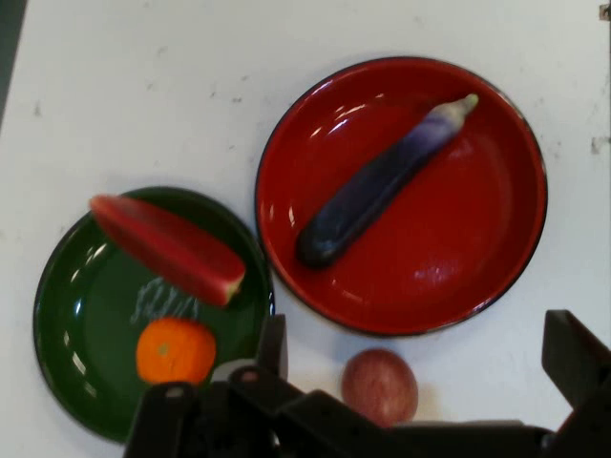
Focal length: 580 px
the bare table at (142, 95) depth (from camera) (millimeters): 593
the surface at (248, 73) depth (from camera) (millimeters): 579
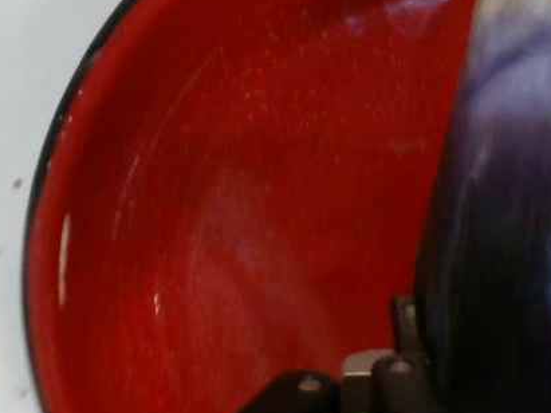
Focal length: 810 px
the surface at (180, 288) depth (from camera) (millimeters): 250
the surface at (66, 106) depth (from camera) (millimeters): 222
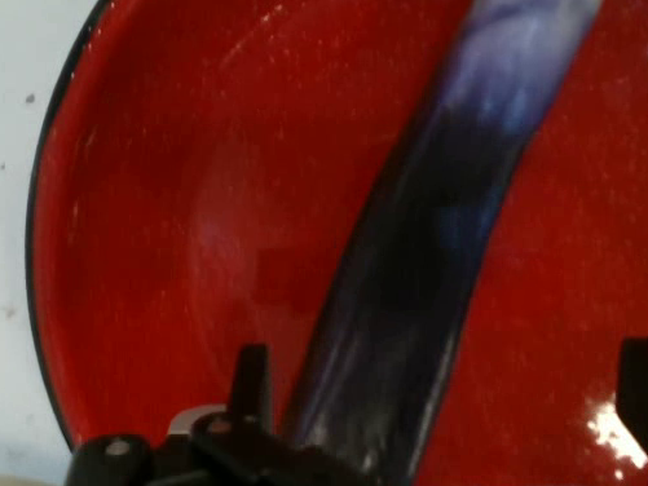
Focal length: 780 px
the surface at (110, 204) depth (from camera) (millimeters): 226
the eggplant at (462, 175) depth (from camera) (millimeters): 208
